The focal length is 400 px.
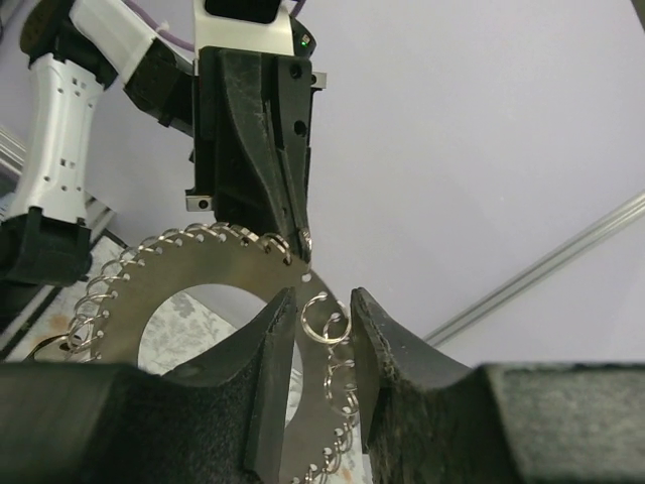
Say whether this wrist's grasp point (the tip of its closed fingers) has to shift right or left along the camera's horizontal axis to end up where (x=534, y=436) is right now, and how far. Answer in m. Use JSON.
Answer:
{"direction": "right", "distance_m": 0.017}

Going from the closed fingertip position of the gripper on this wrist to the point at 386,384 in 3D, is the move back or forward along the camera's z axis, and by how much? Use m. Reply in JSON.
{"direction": "back", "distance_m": 0.082}

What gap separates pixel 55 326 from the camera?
0.511 m

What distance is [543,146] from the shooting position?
0.756 m

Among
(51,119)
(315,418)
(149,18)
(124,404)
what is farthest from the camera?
(149,18)

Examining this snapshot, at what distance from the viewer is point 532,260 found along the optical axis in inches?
35.11

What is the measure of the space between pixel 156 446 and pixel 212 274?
148mm

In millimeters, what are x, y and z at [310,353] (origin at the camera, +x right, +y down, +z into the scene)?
(-7, 47, 174)

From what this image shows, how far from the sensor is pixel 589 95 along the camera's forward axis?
2.337 ft

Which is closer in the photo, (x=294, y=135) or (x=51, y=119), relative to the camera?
(x=294, y=135)

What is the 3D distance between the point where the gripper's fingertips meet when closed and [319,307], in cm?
3.0

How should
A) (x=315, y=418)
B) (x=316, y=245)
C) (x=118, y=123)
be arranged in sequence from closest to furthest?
1. (x=315, y=418)
2. (x=118, y=123)
3. (x=316, y=245)

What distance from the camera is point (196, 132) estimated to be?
0.744ft

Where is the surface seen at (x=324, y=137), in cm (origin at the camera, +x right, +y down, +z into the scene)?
(-0.4, -19.7, 71.4)

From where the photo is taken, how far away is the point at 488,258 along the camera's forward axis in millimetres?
879

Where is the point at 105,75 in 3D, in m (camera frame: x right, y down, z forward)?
(-0.270, -0.210, 0.477)

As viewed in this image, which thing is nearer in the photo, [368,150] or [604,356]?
[368,150]

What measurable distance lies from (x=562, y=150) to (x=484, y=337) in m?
0.446

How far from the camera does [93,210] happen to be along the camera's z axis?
27.76 inches

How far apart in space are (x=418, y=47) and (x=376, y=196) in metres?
0.270

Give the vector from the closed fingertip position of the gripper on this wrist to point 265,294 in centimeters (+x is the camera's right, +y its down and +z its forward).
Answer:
(-2.8, 0.4, 3.6)

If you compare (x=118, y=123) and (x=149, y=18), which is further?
(x=118, y=123)

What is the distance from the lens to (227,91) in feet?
0.665

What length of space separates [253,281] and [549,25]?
72.9 cm

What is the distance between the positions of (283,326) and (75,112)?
1.532 ft

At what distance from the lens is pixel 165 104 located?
0.325 metres

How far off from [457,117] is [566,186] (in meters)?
0.293
